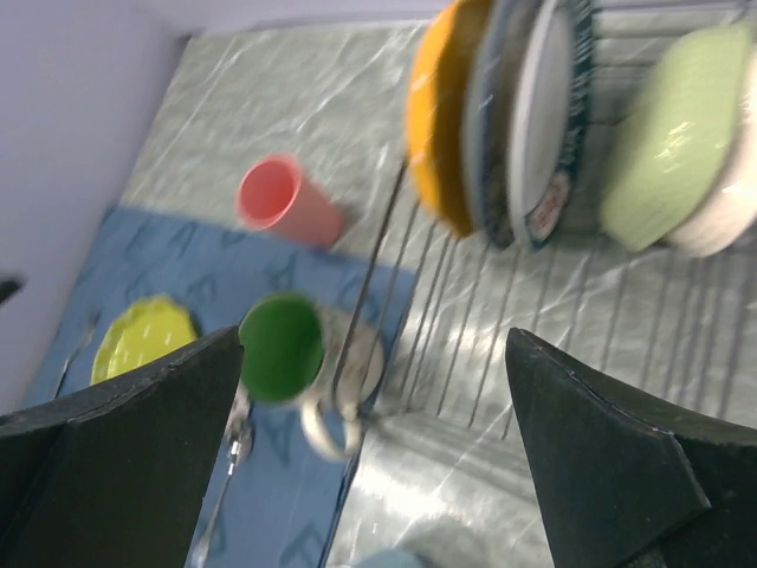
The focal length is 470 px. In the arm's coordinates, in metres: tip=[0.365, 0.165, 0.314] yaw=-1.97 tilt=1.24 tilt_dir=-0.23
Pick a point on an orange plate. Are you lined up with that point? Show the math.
Orange plate: at (445, 56)
Where the gripper would land if lowered vertically: (534, 403)
Gap right in the image ~ -0.003 m
Gap up in the image ~ 0.204 m
Image right, in the arm's axes = (cos(yaw), sin(yaw)) = (cos(-1.97), sin(-1.97)) = (-0.389, -0.921)
Image up, in the arm's axes = (-sin(yaw), cos(yaw)) = (0.921, -0.389)
Move = gap right * image right + gap up * image up = -0.003 * (-0.389, -0.921) + 0.204 * (0.921, -0.389) = (0.189, -0.077) m
Target = tip + move = (0.365, 0.165) + (0.189, -0.077) = (0.554, 0.088) m
Length of the move = sqrt(0.189**2 + (-0.077)**2) = 0.204 m
Lined up (within 0.02 m)? 0.204 >= 0.02, so no
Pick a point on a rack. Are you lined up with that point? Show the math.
Rack: at (664, 320)
Where the gripper would land if lowered vertically: (534, 403)
Gap right in the image ~ 0.110 m
Gap up in the image ~ 0.064 m
Image right, in the arm's axes = (cos(yaw), sin(yaw)) = (cos(-1.97), sin(-1.97)) = (-0.389, -0.921)
Image up, in the arm's axes = (-sin(yaw), cos(yaw)) = (0.921, -0.389)
Move = gap right * image right + gap up * image up = 0.110 * (-0.389, -0.921) + 0.064 * (0.921, -0.389) = (0.016, -0.126) m
Target = tip + move = (0.365, 0.165) + (0.016, -0.126) = (0.381, 0.039) m
Length of the move = sqrt(0.016**2 + (-0.126)**2) = 0.127 m
Lined up (within 0.02 m)? 0.127 >= 0.02, so no
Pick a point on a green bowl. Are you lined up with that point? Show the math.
Green bowl: at (679, 129)
Where the gripper would land if lowered vertically: (534, 403)
Gap right in the image ~ 0.123 m
Gap up in the image ~ 0.146 m
Image right, in the arm's axes = (cos(yaw), sin(yaw)) = (cos(-1.97), sin(-1.97)) = (-0.389, -0.921)
Image up, in the arm's axes = (-sin(yaw), cos(yaw)) = (0.921, -0.389)
Move = gap right * image right + gap up * image up = 0.123 * (-0.389, -0.921) + 0.146 * (0.921, -0.389) = (0.087, -0.170) m
Target = tip + move = (0.365, 0.165) + (0.087, -0.170) = (0.452, -0.005) m
Length of the move = sqrt(0.087**2 + (-0.170)**2) = 0.191 m
Lined up (within 0.02 m)? 0.191 >= 0.02, so no
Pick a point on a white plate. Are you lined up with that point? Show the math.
White plate: at (552, 97)
Where the gripper would land if lowered vertically: (534, 403)
Gap right in the image ~ 0.053 m
Gap up in the image ~ 0.224 m
Image right, in the arm's axes = (cos(yaw), sin(yaw)) = (cos(-1.97), sin(-1.97)) = (-0.389, -0.921)
Image up, in the arm's axes = (-sin(yaw), cos(yaw)) = (0.921, -0.389)
Move = gap right * image right + gap up * image up = 0.053 * (-0.389, -0.921) + 0.224 * (0.921, -0.389) = (0.186, -0.136) m
Target = tip + move = (0.365, 0.165) + (0.186, -0.136) = (0.551, 0.029) m
Length of the move = sqrt(0.186**2 + (-0.136)**2) = 0.230 m
Lined up (within 0.02 m)? 0.230 >= 0.02, so no
